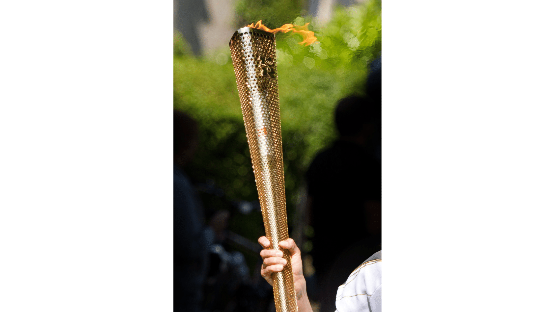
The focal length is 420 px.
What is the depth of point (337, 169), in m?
0.951
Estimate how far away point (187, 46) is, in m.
0.958
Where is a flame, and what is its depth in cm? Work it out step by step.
Pixel: (288, 28)
Opposite edges: (247, 25), (315, 37)
Size in pixels = √((315 - 247)² + (37 - 25)²) = 69 px
Physical size ≈ 15.5 cm
Distance = focal length × physical size / size in pixels = 420 × 15.5 / 69 = 94.3 cm
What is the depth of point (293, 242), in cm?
93.6
